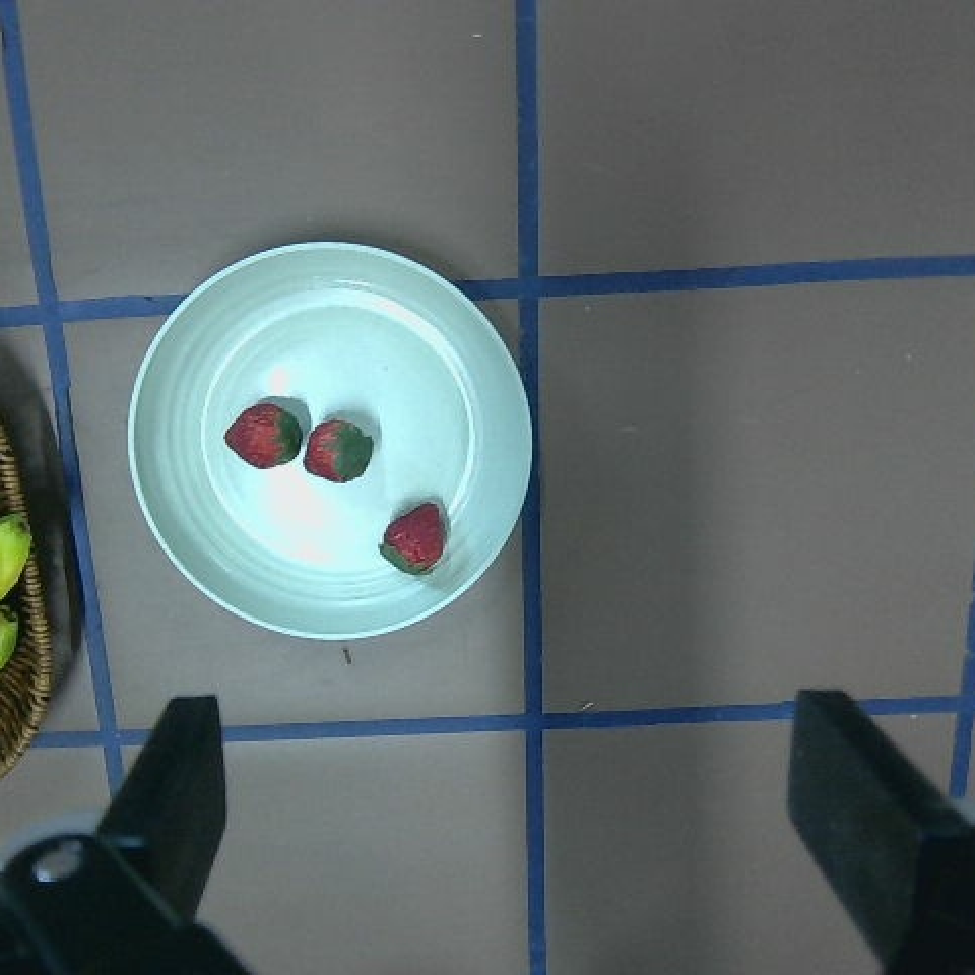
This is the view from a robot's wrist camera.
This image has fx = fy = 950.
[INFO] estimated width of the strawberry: 3 centimeters
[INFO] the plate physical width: 20 centimeters
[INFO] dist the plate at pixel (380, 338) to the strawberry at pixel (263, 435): 8 centimeters
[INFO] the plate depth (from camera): 47 centimeters
